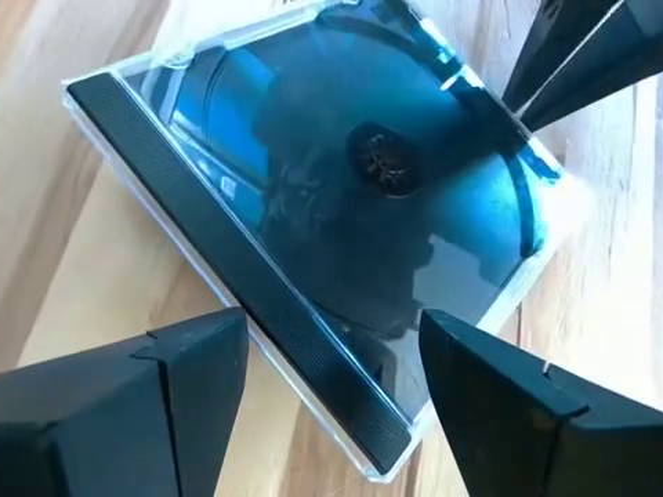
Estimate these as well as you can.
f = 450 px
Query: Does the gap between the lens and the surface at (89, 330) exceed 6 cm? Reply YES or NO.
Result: YES.
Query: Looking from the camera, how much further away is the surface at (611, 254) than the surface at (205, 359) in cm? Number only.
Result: 12
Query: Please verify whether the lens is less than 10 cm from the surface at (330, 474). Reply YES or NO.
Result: NO.
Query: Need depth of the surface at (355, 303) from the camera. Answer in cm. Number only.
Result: 13
